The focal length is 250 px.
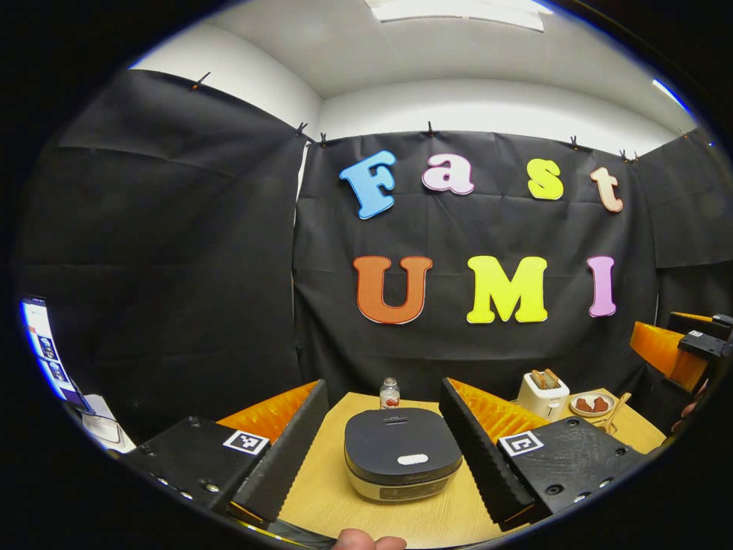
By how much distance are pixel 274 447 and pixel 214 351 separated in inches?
30.38

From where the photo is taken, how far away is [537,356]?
72.2 centimetres

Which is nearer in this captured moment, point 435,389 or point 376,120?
point 435,389

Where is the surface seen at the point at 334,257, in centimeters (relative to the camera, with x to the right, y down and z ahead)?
(-13.3, -8.5, 100.6)

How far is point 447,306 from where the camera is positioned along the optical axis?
2.865 feet

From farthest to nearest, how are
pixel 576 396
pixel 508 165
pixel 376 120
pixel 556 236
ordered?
1. pixel 376 120
2. pixel 508 165
3. pixel 556 236
4. pixel 576 396

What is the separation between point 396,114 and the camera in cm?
135.2

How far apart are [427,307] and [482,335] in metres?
0.250

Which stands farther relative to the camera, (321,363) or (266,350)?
(321,363)

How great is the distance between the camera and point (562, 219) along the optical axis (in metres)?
0.741

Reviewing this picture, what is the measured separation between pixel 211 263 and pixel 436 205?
0.868 metres

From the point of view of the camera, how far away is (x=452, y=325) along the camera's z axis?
853 millimetres

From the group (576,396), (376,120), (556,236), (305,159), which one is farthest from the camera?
(376,120)

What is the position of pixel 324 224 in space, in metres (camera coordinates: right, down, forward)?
(-0.183, -0.248, 1.026)

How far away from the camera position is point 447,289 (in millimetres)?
885

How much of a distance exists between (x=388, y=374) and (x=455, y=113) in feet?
5.755

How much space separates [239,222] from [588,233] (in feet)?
4.527

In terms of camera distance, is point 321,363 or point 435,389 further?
point 321,363

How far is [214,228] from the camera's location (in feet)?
2.208

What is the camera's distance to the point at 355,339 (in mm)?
936

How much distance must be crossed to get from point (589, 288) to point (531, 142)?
81.5 centimetres

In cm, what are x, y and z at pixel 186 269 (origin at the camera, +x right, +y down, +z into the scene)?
(-54.9, -2.2, 59.0)

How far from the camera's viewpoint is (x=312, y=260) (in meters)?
1.006
